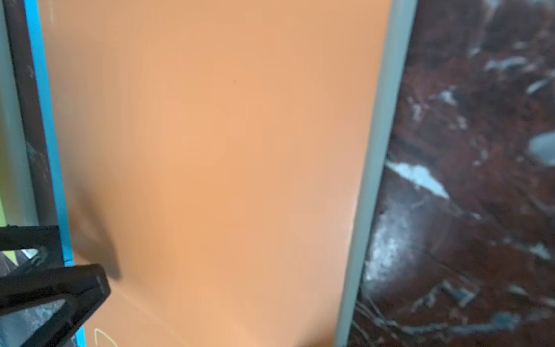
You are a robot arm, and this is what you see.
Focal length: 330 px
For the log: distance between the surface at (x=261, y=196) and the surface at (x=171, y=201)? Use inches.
1.6 in
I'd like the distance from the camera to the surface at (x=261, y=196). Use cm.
It's 9.3 cm away.
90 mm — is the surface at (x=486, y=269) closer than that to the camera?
Yes
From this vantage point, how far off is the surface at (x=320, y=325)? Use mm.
Roughly 90 mm.
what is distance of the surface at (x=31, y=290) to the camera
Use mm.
The camera is 127 mm from the surface at (x=31, y=290).
